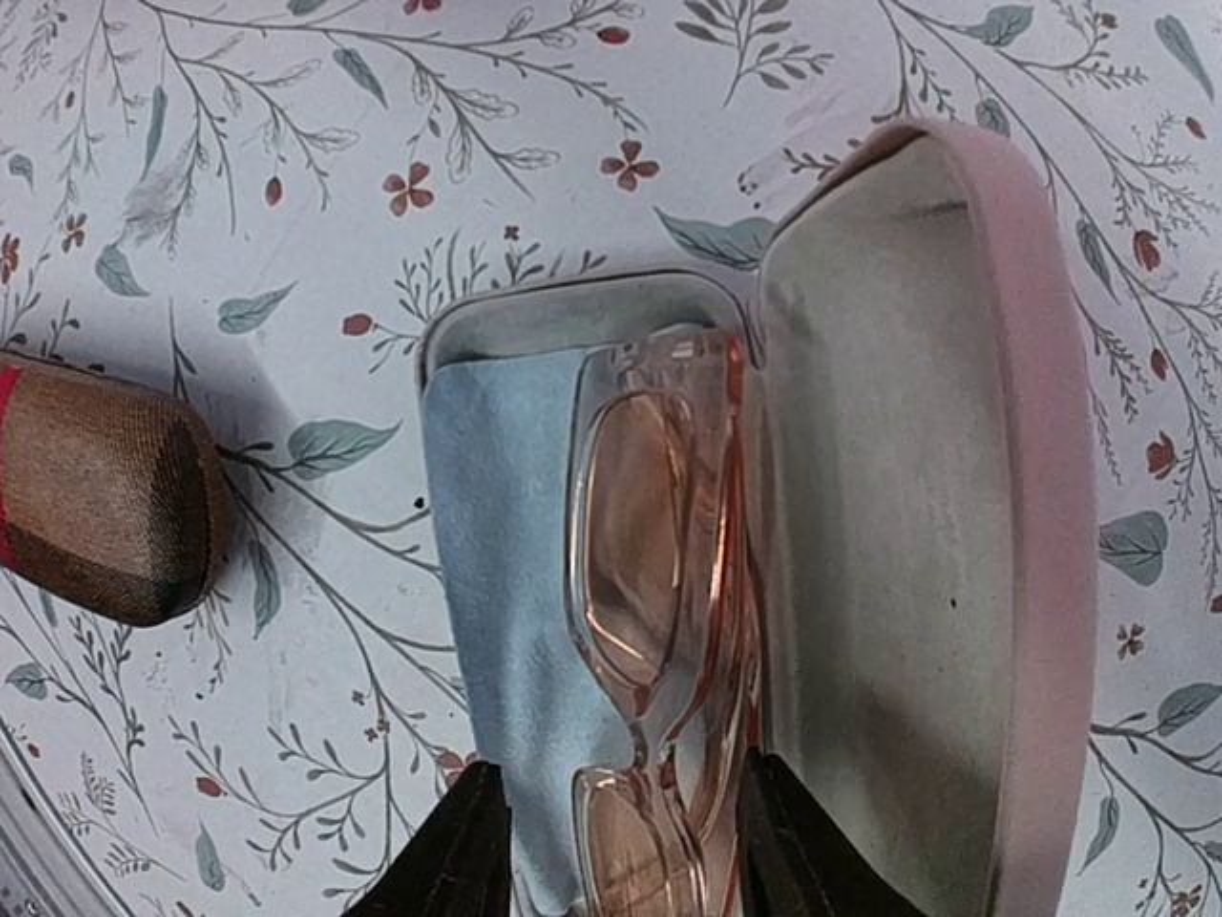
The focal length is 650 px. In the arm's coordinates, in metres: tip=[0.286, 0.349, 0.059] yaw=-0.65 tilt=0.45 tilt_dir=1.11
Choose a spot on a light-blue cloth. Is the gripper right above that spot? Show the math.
Light-blue cloth: at (499, 415)
Going straight down, the gripper lands at: (642, 682)
Gap right in the image ≈ -0.027 m
Gap up in the image ≈ 0.061 m
Image right, in the arm's axes = (cos(yaw), sin(yaw)) = (cos(-0.65), sin(-0.65)) = (0.796, -0.605)
Image up, in the arm's axes = (-sin(yaw), cos(yaw)) = (0.605, 0.796)
Move = gap right × image right + gap up × image up = -0.027 × (0.796, -0.605) + 0.061 × (0.605, 0.796) = (0.015, 0.065) m
Goal = tip + move = (0.286, 0.349) + (0.015, 0.065) = (0.301, 0.414) m
Length of the move = √(0.015² + 0.065²) = 0.067 m
Lined up (within 0.02 m)? 0.067 ≥ 0.02, so no
